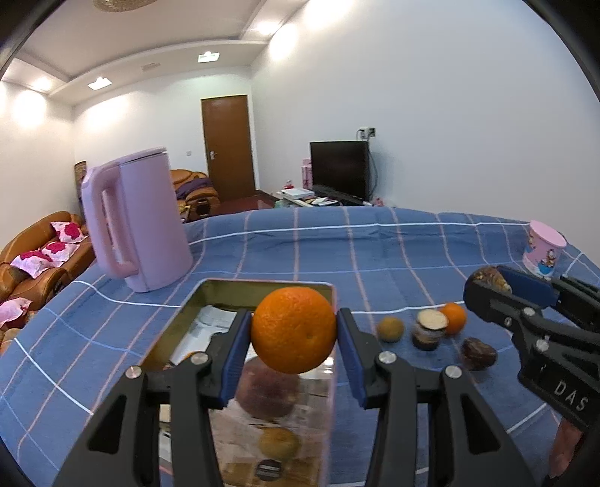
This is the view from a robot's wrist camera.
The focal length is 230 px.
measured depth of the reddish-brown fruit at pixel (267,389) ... 130 millimeters.
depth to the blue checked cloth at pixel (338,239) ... 371 millimeters.
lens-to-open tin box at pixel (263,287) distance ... 242 millimeters.
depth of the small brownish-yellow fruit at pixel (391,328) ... 200 millimeters.
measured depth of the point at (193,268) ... 370 millimeters.
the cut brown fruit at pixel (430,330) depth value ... 179 millimeters.
